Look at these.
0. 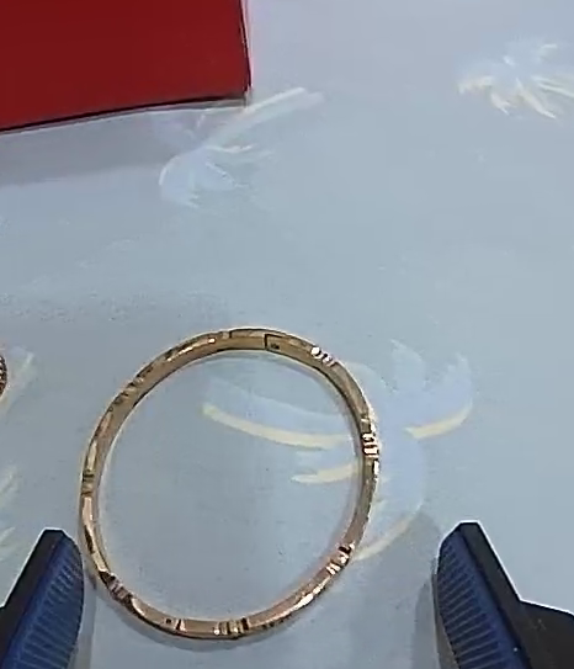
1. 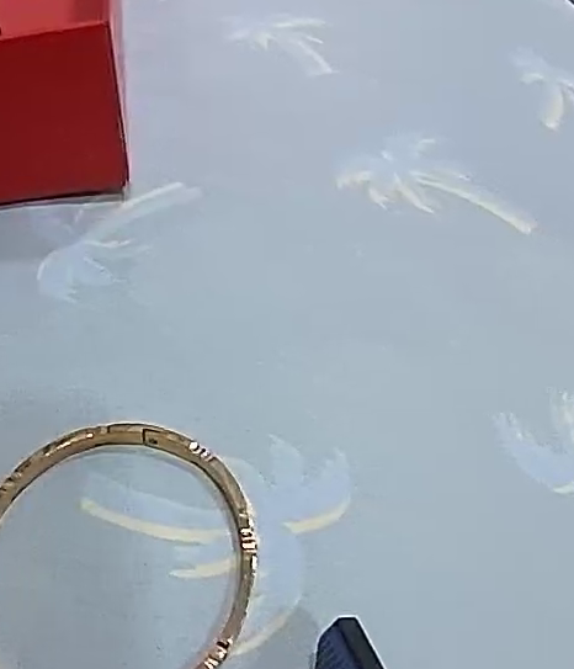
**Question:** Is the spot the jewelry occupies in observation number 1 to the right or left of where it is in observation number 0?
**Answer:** Left.

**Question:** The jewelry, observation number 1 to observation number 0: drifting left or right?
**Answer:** Right.

